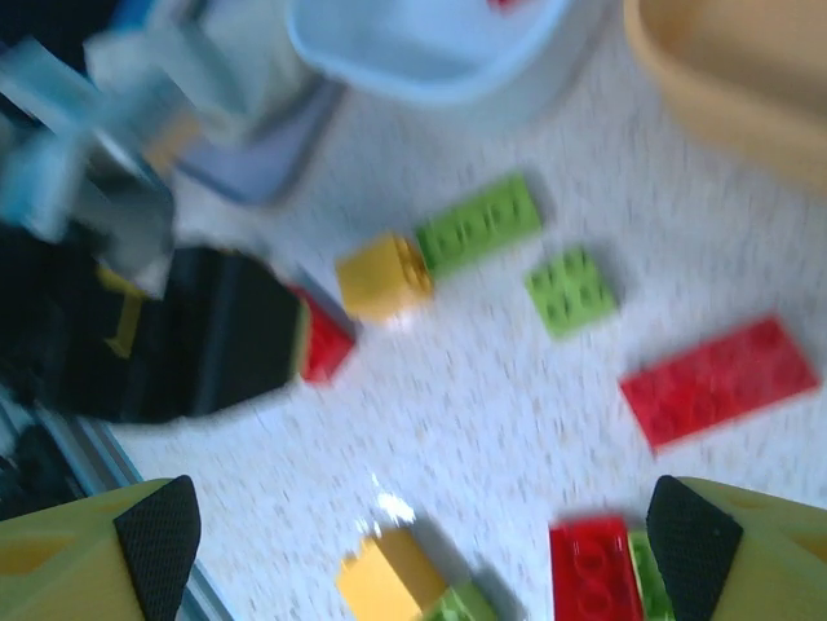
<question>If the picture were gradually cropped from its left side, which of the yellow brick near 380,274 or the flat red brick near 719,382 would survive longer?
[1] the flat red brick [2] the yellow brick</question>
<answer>[1]</answer>
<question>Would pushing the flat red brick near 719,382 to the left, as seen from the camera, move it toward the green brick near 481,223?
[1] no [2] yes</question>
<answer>[2]</answer>
